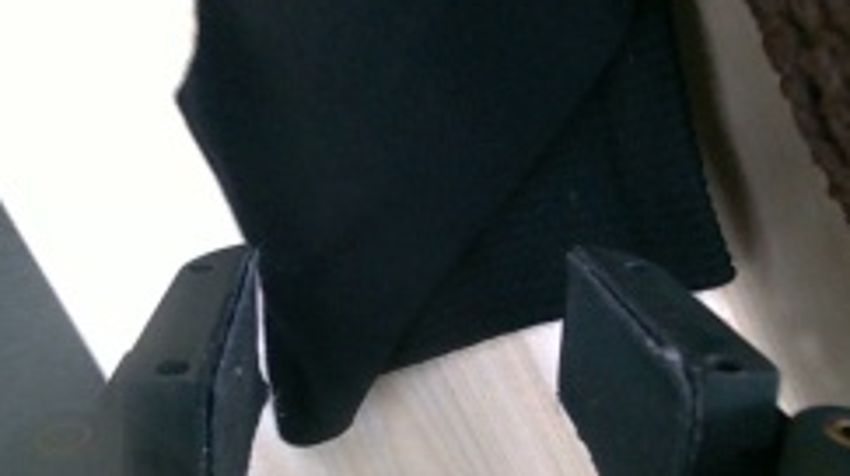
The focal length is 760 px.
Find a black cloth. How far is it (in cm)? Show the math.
Pixel: (435, 110)
Edge pixels: (208, 153), (680, 92)
Size in the image = sqrt((680 - 208)**2 + (153 - 92)**2) = 476 px
Real size ~ 11.3 cm
Distance = focal length * real size / size in the image = 760 * 11.3 / 476 = 18.0 cm
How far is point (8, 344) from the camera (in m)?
0.307
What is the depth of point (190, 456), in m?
0.073
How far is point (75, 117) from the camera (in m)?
0.199
